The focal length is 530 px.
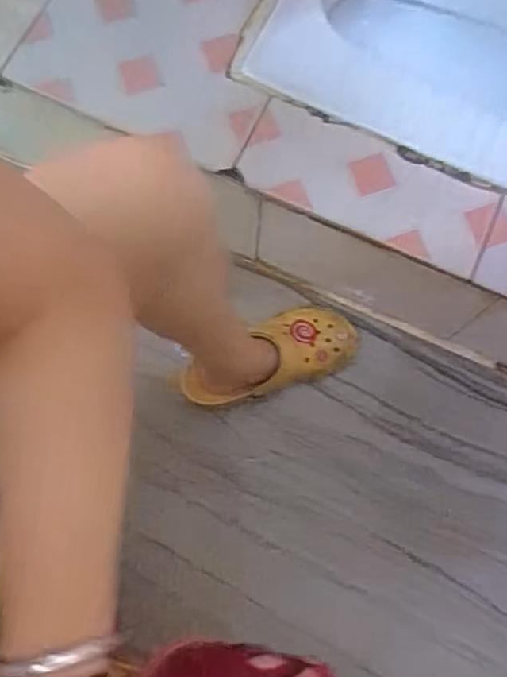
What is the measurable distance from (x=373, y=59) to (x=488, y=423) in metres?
0.519

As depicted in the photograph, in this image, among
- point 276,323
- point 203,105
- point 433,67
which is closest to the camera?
point 203,105

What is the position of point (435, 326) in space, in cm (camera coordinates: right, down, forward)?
(25.8, -1.2, 74.2)

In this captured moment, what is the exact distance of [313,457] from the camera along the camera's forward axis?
74.4 centimetres

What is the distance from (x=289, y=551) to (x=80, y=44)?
2.324 feet

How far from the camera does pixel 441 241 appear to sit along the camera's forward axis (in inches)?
24.52

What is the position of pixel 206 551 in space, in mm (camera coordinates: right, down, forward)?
(-61, 290, 700)

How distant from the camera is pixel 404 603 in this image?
26.34 inches

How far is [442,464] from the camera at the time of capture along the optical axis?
2.422 feet

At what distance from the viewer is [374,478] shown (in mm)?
734

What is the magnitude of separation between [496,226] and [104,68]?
0.507 meters

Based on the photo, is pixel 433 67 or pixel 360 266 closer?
pixel 360 266

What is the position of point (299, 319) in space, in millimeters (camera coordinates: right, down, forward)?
(65, -22, 731)

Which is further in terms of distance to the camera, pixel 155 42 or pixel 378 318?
pixel 378 318

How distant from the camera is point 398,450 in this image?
0.742 meters

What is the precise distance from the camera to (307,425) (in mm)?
751

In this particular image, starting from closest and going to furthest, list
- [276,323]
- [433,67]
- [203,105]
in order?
[203,105] < [276,323] < [433,67]

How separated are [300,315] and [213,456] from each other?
0.762 ft

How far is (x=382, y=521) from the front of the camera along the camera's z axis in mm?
717

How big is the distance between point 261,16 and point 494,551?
2.501 ft

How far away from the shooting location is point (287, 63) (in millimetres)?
716

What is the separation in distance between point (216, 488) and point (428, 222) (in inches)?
17.39
